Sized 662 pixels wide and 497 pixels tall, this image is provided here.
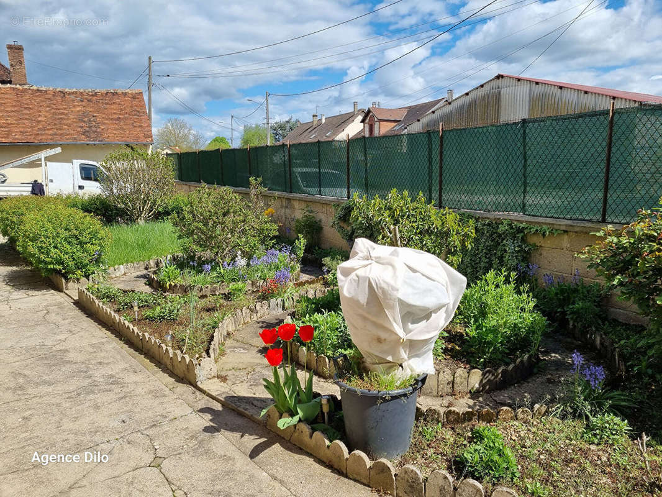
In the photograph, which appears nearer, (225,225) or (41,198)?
(225,225)

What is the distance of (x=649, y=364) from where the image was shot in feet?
13.1

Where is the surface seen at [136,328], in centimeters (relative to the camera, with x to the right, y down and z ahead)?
(-236, 98, 580)

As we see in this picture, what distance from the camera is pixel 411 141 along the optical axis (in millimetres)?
8281

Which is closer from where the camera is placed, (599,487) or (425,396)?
(599,487)

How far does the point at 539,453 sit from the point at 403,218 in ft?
9.70

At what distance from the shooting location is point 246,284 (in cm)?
741

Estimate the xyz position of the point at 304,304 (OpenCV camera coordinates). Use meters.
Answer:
(-0.32, 0.68, 5.73)

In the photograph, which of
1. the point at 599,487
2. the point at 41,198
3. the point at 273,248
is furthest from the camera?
the point at 41,198

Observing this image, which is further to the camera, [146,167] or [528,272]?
[146,167]

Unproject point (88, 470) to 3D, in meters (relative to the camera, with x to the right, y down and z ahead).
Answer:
(-1.70, 1.56, 3.35)

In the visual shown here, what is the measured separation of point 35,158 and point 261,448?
60.7 ft

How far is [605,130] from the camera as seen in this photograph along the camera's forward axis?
5555 mm

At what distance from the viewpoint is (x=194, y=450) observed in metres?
3.55

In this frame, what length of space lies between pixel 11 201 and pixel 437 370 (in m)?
12.3

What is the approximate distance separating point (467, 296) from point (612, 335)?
145cm

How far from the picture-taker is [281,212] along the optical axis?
12.4 m

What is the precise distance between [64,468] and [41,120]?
83.7 ft

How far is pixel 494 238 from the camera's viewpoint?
6559 millimetres

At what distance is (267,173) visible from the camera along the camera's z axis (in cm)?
1351

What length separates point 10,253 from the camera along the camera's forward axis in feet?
40.0

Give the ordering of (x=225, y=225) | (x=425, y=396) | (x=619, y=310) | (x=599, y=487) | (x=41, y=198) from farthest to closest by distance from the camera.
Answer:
(x=41, y=198) > (x=225, y=225) > (x=619, y=310) > (x=425, y=396) > (x=599, y=487)

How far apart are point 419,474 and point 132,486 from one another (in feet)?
6.18
